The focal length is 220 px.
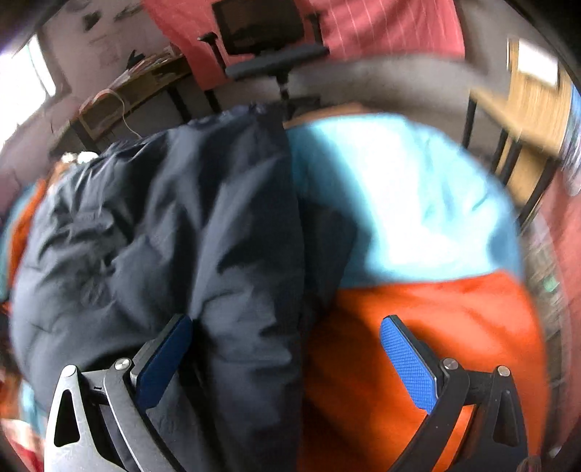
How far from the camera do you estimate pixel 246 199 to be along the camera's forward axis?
11.3cm

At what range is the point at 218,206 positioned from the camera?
0.124m

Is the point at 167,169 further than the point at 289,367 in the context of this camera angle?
Yes

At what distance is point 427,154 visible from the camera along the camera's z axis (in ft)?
0.525

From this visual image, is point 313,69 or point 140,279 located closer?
point 140,279

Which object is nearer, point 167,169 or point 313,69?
point 167,169

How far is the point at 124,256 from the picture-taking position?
0.120 metres

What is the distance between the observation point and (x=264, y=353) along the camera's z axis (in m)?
0.090

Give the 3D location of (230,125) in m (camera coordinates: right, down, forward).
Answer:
(-0.041, -0.091, 0.139)

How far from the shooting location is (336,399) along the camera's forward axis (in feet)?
0.328

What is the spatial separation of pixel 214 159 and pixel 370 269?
0.414ft

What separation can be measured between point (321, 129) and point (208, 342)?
208 mm

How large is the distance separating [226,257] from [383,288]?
9.7 cm

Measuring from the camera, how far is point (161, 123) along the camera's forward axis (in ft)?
4.162

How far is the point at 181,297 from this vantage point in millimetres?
117

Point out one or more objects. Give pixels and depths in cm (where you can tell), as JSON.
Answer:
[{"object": "orange cloth", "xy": [435, 344]}, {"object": "jacket", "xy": [163, 232], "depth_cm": 12.4}, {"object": "wooden table", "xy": [526, 108]}]

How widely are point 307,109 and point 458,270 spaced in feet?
4.441

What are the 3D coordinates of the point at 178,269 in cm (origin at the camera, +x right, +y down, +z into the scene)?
(-6.4, 1.1, 11.9)
